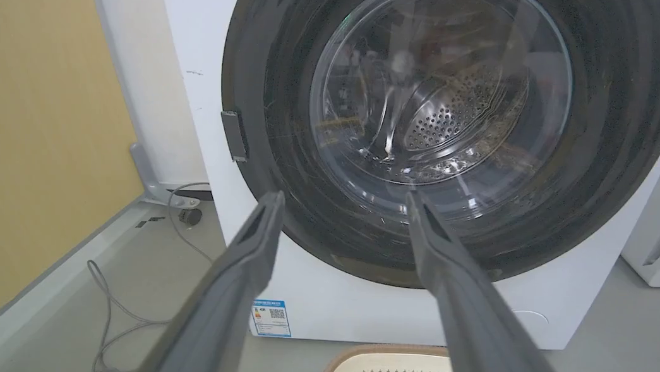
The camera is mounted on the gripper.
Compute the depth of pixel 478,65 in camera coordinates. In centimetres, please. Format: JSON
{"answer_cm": 36.3}
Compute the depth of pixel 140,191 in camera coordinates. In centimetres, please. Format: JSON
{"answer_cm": 106.0}
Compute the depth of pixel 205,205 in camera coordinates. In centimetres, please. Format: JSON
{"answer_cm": 112.2}
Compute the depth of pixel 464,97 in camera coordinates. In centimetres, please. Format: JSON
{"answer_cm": 39.1}
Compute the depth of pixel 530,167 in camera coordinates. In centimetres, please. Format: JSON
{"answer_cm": 38.7}
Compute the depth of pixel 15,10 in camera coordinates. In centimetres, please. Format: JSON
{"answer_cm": 65.9}
